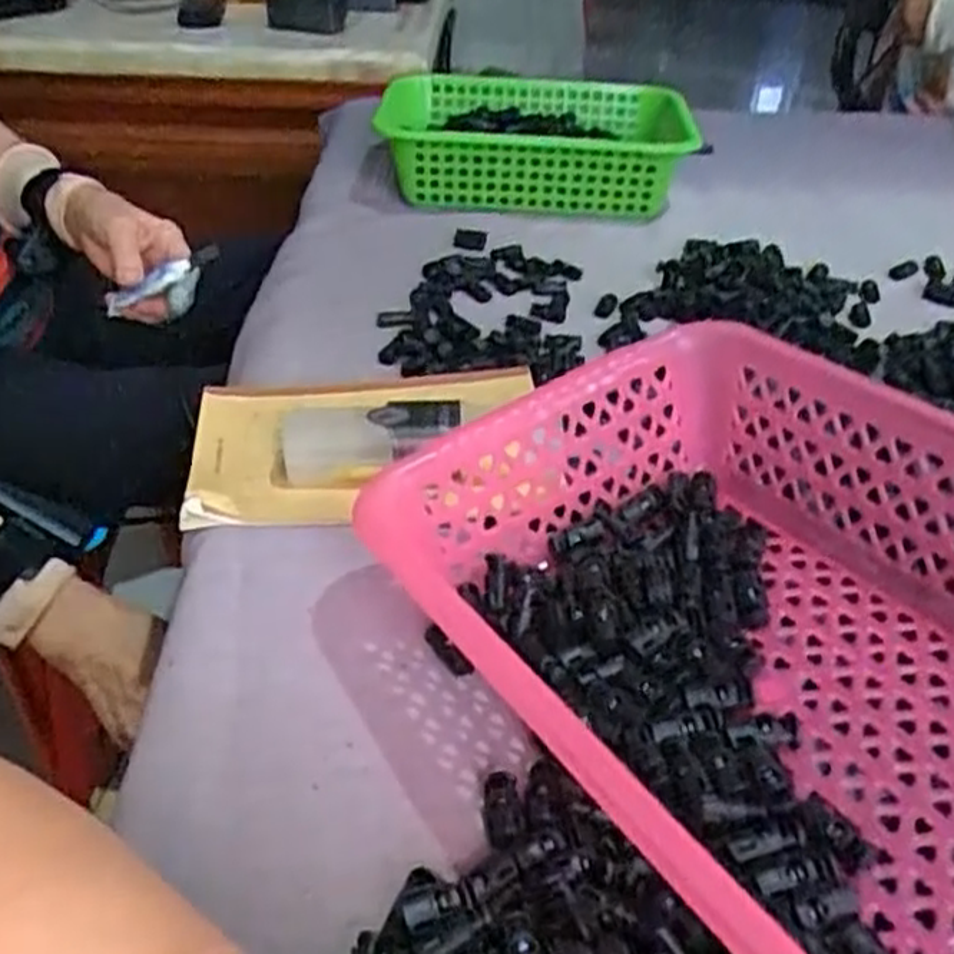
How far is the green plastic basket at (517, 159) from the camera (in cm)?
96.0
